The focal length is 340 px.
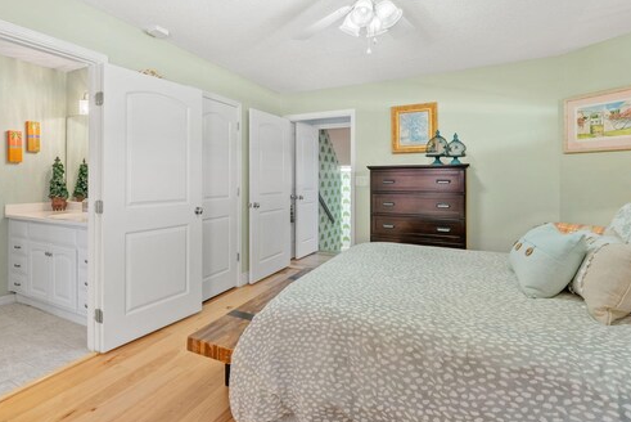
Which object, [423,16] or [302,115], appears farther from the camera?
[302,115]

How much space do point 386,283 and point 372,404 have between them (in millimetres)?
567

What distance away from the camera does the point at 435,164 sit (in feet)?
11.0

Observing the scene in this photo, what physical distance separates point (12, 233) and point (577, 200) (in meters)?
5.18

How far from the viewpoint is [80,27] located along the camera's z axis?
6.41 ft

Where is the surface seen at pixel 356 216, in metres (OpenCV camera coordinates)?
(0.46, 0.05, 4.11)

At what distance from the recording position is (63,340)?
7.61 ft

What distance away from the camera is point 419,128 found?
376cm

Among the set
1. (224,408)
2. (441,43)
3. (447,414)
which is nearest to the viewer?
(447,414)

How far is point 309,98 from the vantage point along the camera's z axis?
14.0 feet

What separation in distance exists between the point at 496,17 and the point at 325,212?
3752mm

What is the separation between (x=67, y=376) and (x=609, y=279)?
267 cm

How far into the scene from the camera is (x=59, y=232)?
2621mm

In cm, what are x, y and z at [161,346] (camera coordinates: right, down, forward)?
(-109, 94, 233)

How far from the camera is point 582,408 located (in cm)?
100

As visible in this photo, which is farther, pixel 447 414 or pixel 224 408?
pixel 224 408

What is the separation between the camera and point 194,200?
9.19 feet

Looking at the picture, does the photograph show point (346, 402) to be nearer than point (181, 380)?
Yes

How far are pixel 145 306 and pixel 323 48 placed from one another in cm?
255

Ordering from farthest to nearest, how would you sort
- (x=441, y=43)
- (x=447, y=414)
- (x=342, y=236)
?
1. (x=342, y=236)
2. (x=441, y=43)
3. (x=447, y=414)

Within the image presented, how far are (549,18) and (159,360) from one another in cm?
352

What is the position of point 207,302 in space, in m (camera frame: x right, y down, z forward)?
(-1.04, 0.87, 3.18)

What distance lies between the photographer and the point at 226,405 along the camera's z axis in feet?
5.83
